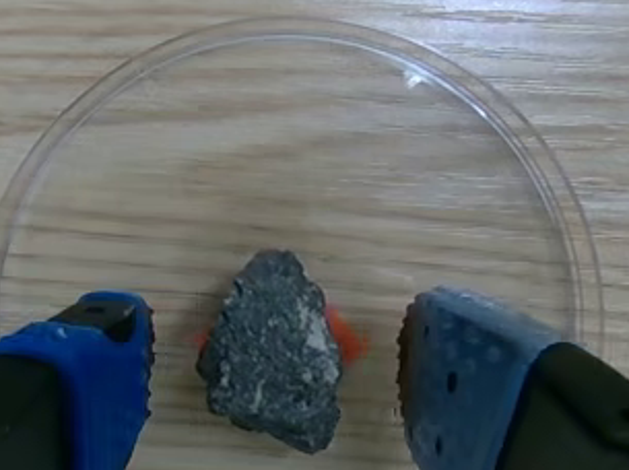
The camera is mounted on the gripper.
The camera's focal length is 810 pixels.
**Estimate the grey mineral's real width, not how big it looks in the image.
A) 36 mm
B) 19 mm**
B

